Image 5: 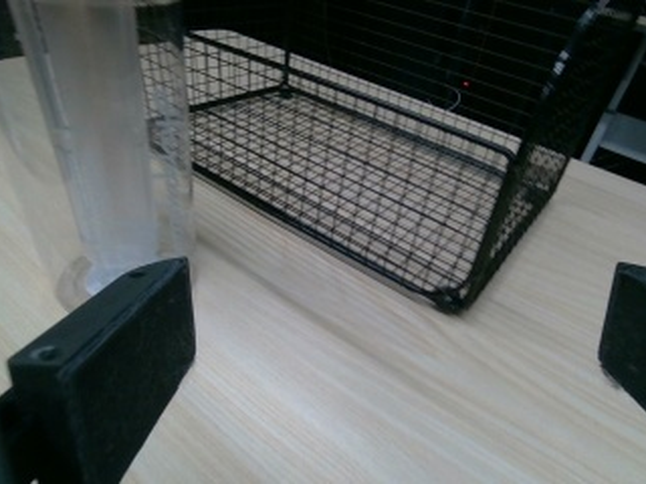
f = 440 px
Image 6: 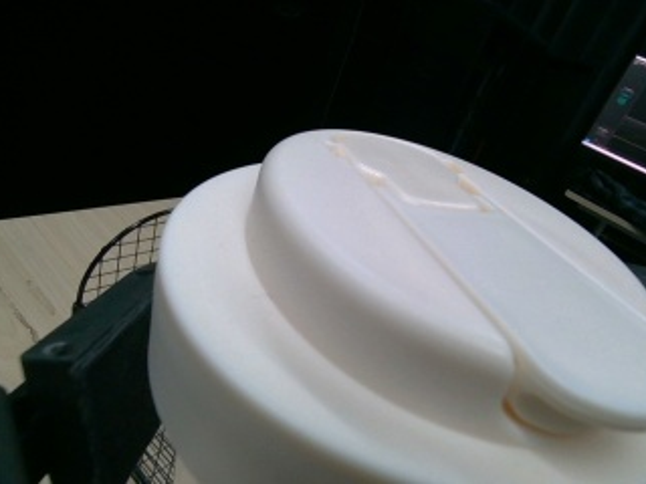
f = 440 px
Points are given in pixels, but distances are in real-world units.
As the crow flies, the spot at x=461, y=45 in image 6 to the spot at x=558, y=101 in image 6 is 37.3 centimetres.
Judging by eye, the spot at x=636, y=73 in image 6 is 146.9 centimetres from the camera.
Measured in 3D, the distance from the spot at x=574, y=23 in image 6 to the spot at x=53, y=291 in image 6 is 197.0 centimetres.
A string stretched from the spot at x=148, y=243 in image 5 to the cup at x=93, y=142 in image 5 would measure 5.3 centimetres.
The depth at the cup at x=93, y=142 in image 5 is 17.2 centimetres.
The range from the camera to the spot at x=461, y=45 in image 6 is 143.1 centimetres.
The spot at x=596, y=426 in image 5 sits 20.6 centimetres from the camera.
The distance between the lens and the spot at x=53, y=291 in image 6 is 46.0 centimetres.
